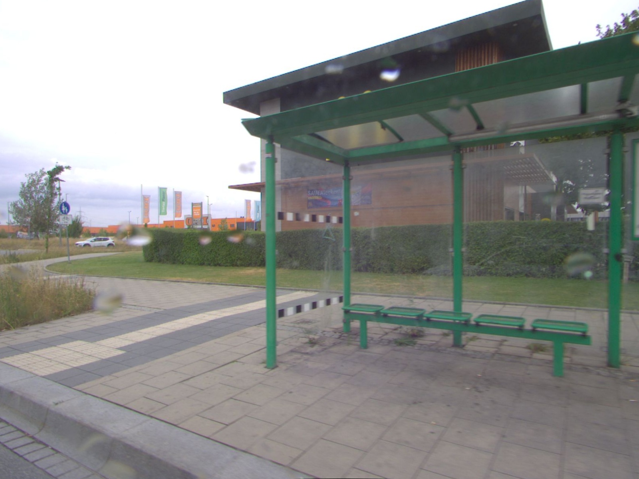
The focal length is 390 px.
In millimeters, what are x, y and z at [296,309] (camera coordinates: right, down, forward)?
(-402, 1202, 6972)

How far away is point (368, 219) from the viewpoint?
1910 centimetres

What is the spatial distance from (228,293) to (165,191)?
208 feet

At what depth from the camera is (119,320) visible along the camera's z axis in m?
6.64

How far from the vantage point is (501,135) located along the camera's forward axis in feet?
12.6

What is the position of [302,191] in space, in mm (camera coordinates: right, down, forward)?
(-930, -2544, 21574)

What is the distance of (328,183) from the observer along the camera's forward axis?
2051 centimetres

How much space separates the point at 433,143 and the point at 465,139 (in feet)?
1.50

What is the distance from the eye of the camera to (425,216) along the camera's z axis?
17379mm

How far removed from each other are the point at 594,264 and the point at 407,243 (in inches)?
184

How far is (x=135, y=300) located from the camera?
27.9 feet

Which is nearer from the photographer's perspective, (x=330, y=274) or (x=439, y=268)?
(x=439, y=268)

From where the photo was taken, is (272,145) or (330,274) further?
(330,274)

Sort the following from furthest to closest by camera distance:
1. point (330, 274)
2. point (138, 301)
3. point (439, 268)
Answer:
point (330, 274), point (439, 268), point (138, 301)

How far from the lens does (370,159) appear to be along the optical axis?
5.03 metres

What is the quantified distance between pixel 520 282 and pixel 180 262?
47.7 feet

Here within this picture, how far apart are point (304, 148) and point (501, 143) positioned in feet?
7.17

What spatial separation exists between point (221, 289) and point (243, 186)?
1379cm

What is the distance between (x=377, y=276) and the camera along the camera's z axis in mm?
11436

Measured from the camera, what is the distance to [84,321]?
6603mm

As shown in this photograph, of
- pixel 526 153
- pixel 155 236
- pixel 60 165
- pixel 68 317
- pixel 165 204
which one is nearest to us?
pixel 526 153

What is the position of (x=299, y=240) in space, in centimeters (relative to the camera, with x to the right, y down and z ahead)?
(-68, 4, 1378)

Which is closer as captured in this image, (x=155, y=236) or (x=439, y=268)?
(x=439, y=268)
